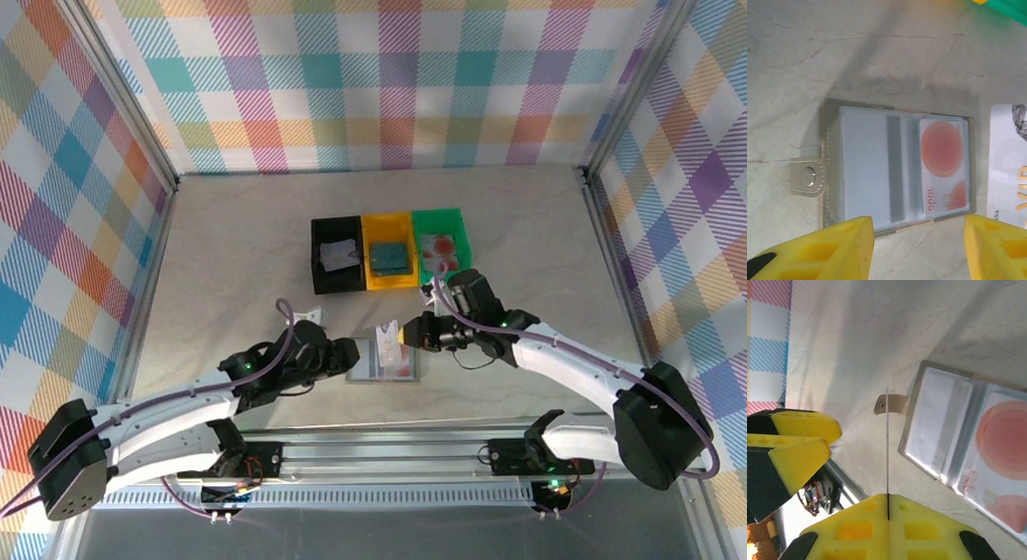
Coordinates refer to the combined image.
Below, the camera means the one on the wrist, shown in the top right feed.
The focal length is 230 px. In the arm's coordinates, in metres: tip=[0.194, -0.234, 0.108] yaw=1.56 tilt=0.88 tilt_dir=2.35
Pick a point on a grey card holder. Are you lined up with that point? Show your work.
Grey card holder: pixel (864, 166)
Spot straight below the gripper: (837, 203)
Gap right in the picture ≈ 0.019 m
Gap up in the picture ≈ 0.026 m
Picture right, in the arm's axes = (cos(yaw), sin(yaw)) = (cos(1.56), sin(1.56)) = (0.011, 1.000)
Picture up, in the arm's axes = (-sin(yaw), cos(yaw)) = (-1.000, 0.011)
Move = gap right * picture right + gap up * picture up = 0.019 * (0.011, 1.000) + 0.026 * (-1.000, 0.011) = (-0.026, 0.019) m
New position = tip + move = (0.194, -0.234) + (-0.026, 0.019) = (0.168, -0.215) m
Length of the move = sqrt((-0.026)^2 + 0.019^2) = 0.032 m
Lined up (within 0.02 m)? 0.032 >= 0.02, so no
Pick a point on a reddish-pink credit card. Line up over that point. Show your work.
Reddish-pink credit card: pixel (944, 166)
Spot straight below the gripper: (837, 203)
Gap right in the picture ≈ 0.098 m
Gap up in the picture ≈ 0.026 m
Picture right, in the arm's axes = (cos(yaw), sin(yaw)) = (cos(1.56), sin(1.56)) = (0.011, 1.000)
Picture up, in the arm's axes = (-sin(yaw), cos(yaw)) = (-1.000, 0.011)
Move = gap right * picture right + gap up * picture up = 0.098 * (0.011, 1.000) + 0.026 * (-1.000, 0.011) = (-0.025, 0.098) m
New position = tip + move = (0.194, -0.234) + (-0.025, 0.098) = (0.169, -0.136) m
Length of the move = sqrt((-0.025)^2 + 0.098^2) = 0.101 m
Lined up before the move (within 0.02 m)? 0.101 >= 0.02, so no
